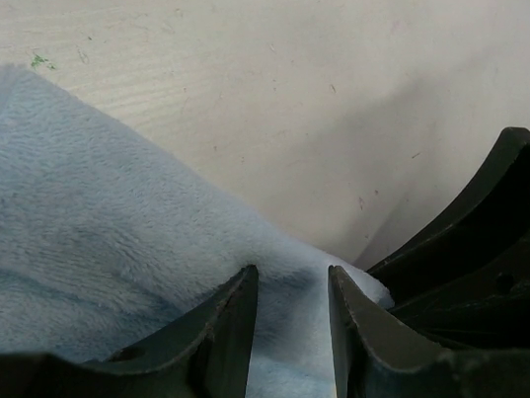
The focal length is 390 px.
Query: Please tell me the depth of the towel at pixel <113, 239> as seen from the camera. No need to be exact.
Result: 12 centimeters
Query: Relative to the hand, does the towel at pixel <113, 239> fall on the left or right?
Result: left
